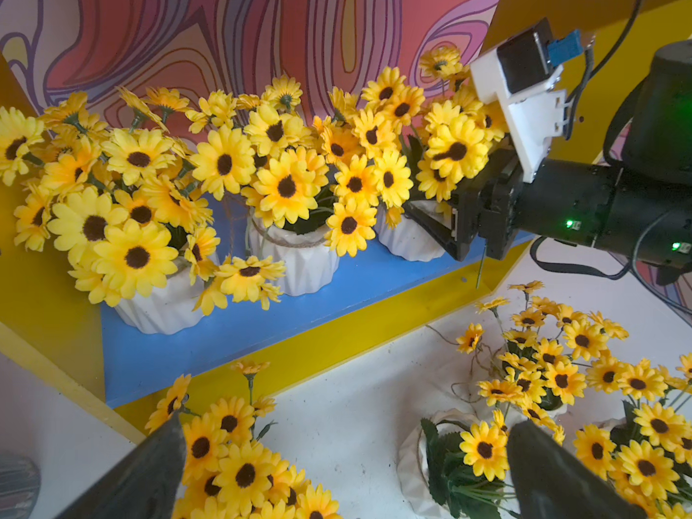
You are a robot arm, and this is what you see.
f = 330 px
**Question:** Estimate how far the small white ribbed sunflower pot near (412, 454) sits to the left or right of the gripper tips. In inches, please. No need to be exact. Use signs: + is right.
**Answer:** +3

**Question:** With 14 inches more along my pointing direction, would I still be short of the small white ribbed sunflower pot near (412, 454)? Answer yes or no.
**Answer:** no

